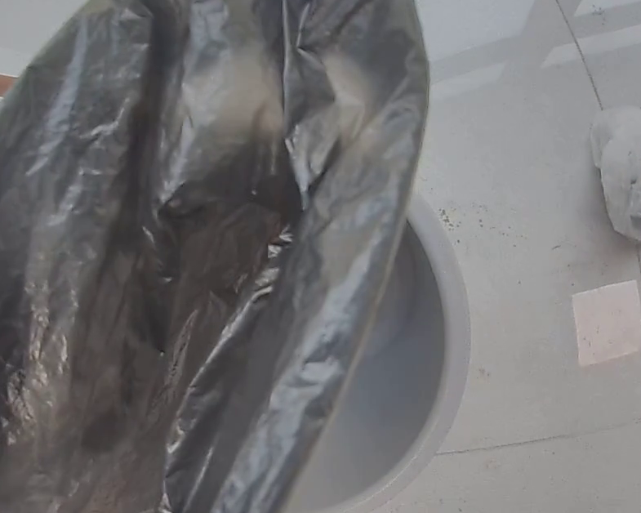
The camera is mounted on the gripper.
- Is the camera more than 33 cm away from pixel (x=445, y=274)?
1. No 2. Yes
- 1.
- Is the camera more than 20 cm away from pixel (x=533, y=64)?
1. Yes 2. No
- 1.
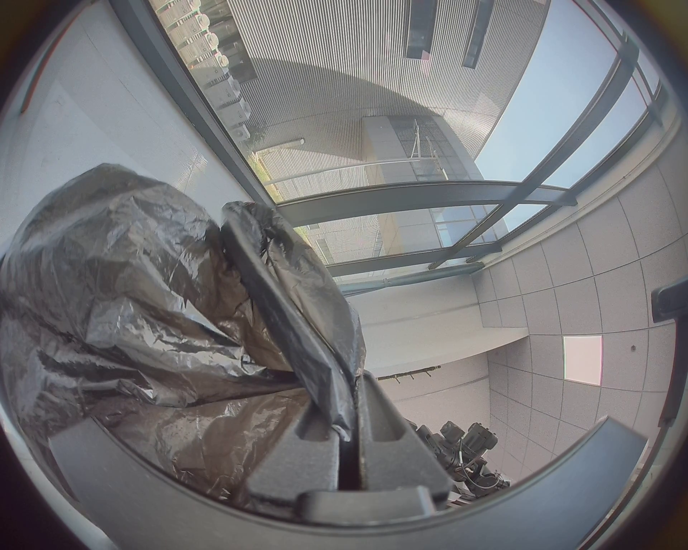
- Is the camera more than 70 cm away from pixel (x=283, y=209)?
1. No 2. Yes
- 2.
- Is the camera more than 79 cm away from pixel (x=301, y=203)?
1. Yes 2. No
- 1.
